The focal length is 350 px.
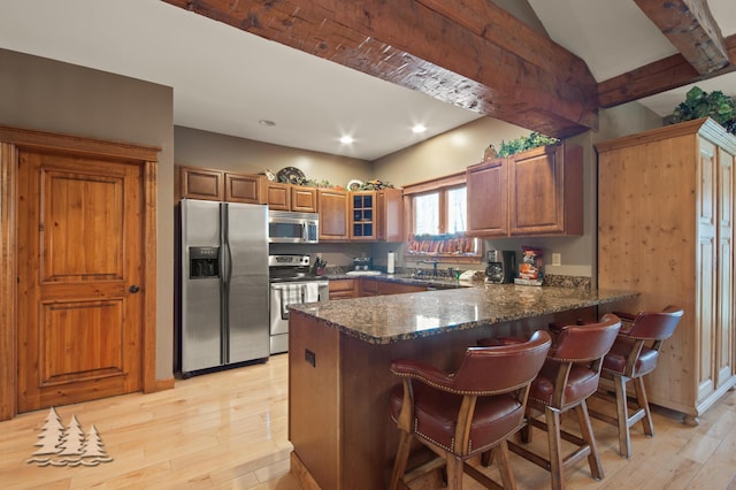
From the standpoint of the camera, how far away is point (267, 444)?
2270mm

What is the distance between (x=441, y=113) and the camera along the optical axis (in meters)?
3.92

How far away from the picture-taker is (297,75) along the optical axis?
10.1 ft

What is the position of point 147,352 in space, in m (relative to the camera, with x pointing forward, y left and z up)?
(3.12, 1.99, -0.97)

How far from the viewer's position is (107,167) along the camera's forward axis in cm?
305

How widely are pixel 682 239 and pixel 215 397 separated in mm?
3897

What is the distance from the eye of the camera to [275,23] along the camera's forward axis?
1498 mm

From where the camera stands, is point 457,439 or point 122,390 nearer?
point 457,439

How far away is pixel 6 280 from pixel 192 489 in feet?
7.25

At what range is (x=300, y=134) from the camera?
4605 mm

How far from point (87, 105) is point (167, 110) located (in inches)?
23.1

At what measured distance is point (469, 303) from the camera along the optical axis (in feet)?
7.06

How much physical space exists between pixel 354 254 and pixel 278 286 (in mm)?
1786

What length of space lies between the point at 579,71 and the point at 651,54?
0.48 metres

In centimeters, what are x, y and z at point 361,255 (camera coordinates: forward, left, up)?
(576, 11, -18)

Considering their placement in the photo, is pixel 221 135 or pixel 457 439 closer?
pixel 457 439

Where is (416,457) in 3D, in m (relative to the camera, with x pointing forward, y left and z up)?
(1.89, -0.27, -1.16)

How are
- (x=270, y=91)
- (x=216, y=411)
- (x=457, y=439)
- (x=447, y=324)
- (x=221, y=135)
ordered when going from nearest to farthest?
(x=457, y=439) → (x=447, y=324) → (x=216, y=411) → (x=270, y=91) → (x=221, y=135)

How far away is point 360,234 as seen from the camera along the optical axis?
17.1ft

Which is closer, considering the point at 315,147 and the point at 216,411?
the point at 216,411

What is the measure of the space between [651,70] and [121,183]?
14.8 ft

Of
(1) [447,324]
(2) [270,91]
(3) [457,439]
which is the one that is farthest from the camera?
(2) [270,91]

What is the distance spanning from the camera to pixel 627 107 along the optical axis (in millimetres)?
3250
